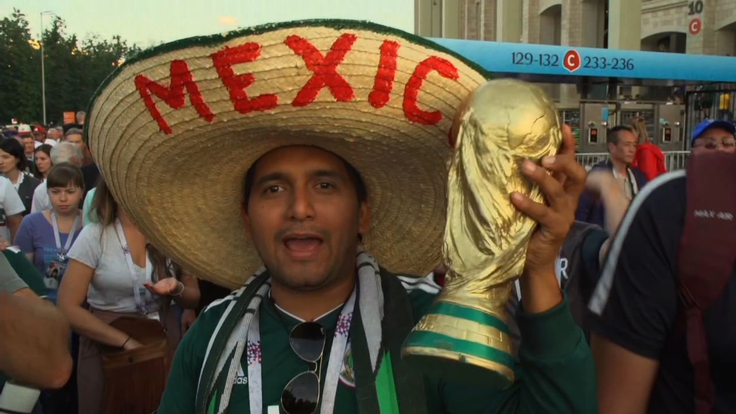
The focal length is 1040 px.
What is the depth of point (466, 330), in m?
1.213
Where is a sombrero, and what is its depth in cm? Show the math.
Position in the image: (264, 109)
Edge pixels: (91, 147), (485, 79)
Apparent span = √((485 − 91)² + (147 − 79)²) = 400 px
Real span ≈ 60.9 cm
Depth = focal length × real span ÷ apparent span = 1040 × 60.9 ÷ 400 = 158.3 cm
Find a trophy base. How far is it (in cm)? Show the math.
Position in the image: (462, 345)
Edge pixels: (410, 334), (513, 360)
Apparent span = √((513 − 410)² + (360 − 334)²) = 106 px
Real span ≈ 12.5 cm
Depth = focal length × real span ÷ apparent span = 1040 × 12.5 ÷ 106 = 122.6 cm
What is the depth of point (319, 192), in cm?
168.0
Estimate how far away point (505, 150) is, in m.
1.259
